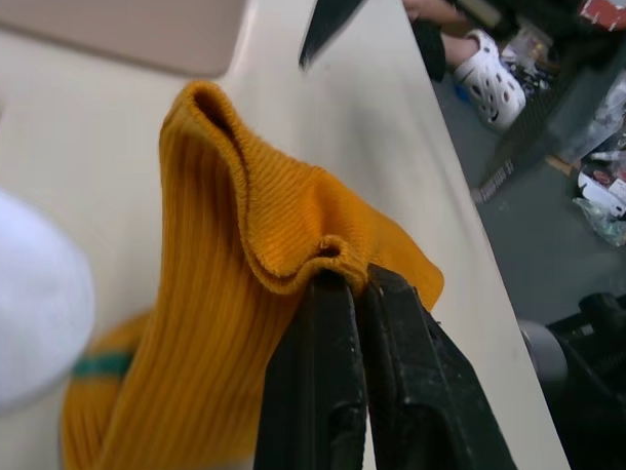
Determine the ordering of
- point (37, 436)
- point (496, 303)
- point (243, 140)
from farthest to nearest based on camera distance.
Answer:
point (496, 303)
point (37, 436)
point (243, 140)

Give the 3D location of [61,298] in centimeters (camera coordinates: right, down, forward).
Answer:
(-10.0, 2.5, 16.1)

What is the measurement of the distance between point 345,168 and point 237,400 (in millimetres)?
193

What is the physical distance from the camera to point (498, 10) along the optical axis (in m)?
0.153

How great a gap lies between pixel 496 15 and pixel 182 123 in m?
0.135

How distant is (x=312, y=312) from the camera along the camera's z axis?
0.070 m

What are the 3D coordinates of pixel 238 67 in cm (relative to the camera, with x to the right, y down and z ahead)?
(-5.5, -12.4, 30.3)

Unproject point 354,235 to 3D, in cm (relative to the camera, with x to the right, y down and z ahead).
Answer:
(0.9, 0.0, 9.2)

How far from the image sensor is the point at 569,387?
0.329 metres

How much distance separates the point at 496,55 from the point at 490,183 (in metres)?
0.763

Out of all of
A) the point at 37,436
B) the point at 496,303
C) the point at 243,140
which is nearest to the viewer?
the point at 243,140

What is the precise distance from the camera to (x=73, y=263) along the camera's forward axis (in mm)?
169

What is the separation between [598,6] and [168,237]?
0.147 m

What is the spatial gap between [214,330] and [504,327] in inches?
7.22

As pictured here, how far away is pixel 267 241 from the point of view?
0.084m

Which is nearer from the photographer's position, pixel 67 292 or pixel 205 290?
pixel 205 290

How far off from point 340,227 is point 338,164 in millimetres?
179

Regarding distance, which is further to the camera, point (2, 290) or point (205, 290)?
point (2, 290)

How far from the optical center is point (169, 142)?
83mm

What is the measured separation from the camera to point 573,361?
346 mm

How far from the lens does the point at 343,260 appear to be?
7.8 cm

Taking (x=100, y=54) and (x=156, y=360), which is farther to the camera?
(x=100, y=54)

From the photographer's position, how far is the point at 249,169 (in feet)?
0.276
